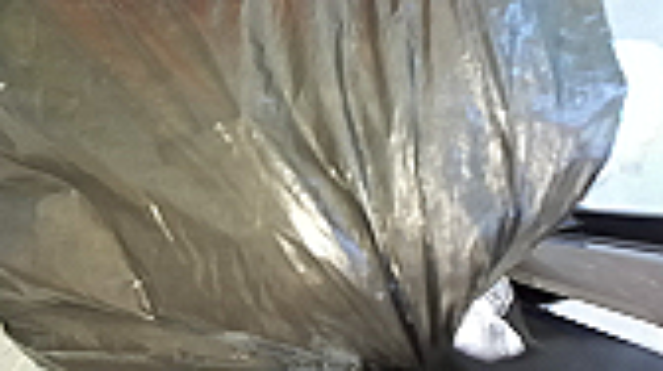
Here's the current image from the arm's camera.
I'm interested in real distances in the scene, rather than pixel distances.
Query: What distance separates the spot at pixel (365, 183) from the spot at pixel (333, 207)?
Result: 0.014 metres.
Query: I want to know how far the spot at pixel (365, 183) is from the camera.
Result: 0.124 metres.
Query: depth from camera for the spot at pixel (333, 207)
Result: 0.122 metres.
Query: If I'm looking through this camera, how far away is the spot at pixel (432, 274)?
Result: 0.124 metres.
Query: What's the camera's distance to the spot at pixel (297, 132)?
Result: 0.126 metres.
